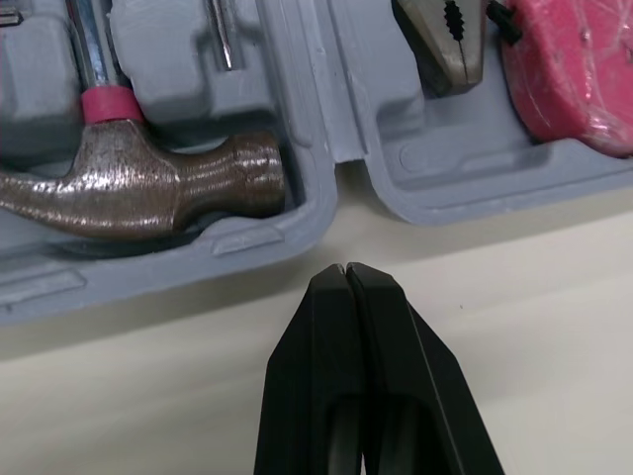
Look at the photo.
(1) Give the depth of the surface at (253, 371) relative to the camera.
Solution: 11 centimeters.
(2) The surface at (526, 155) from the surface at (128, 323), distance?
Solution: 12 centimeters.
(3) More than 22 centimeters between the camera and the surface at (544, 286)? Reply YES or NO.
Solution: NO.
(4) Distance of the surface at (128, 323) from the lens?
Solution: 10 centimeters.
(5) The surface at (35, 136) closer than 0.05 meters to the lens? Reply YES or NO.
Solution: NO.
